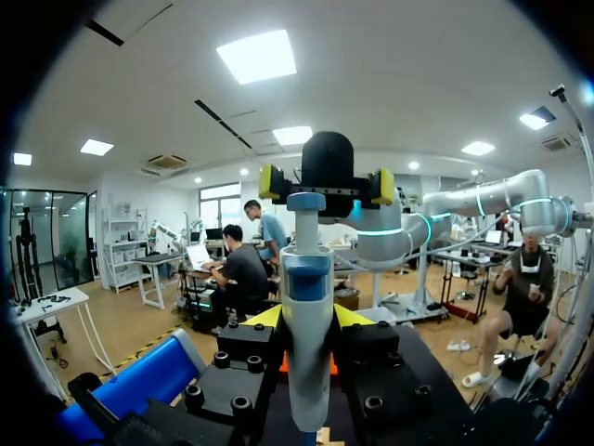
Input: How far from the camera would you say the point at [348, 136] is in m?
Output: 3.08 m
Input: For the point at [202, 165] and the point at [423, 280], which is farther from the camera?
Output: the point at [202, 165]
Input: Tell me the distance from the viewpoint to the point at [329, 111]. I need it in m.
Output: 2.25 m
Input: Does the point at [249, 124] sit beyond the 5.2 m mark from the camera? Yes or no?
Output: no
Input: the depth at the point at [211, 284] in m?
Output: 2.72 m
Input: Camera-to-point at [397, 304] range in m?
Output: 2.21 m
